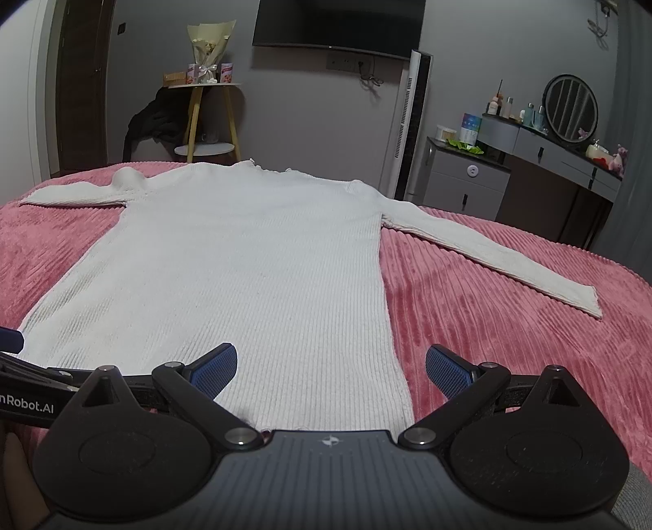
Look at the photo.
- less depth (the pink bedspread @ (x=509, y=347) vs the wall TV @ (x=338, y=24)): The pink bedspread.
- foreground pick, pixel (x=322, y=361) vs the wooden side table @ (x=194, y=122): Pixel (x=322, y=361).
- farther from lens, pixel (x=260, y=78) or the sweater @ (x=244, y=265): Pixel (x=260, y=78).
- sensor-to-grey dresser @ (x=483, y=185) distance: 128cm.
